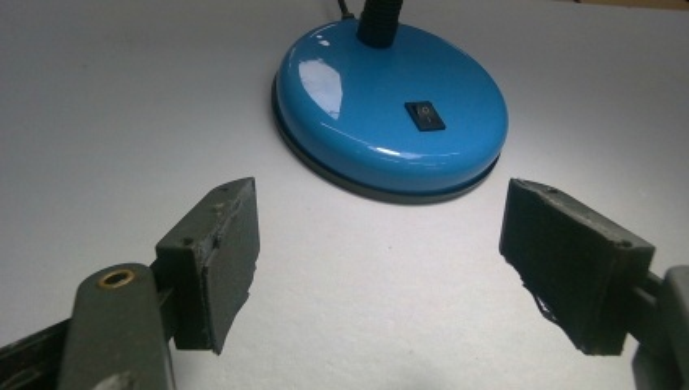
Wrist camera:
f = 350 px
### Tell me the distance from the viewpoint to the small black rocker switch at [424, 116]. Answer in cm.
around 18.3 cm

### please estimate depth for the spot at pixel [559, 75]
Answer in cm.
around 29.0 cm

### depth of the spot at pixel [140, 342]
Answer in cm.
around 5.0 cm

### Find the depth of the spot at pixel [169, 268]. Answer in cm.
around 6.6 cm

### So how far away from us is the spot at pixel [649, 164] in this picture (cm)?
around 23.7 cm

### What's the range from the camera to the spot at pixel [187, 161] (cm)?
around 17.0 cm

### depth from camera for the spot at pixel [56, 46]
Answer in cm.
around 20.2 cm

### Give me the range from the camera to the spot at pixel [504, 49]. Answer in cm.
around 30.0 cm

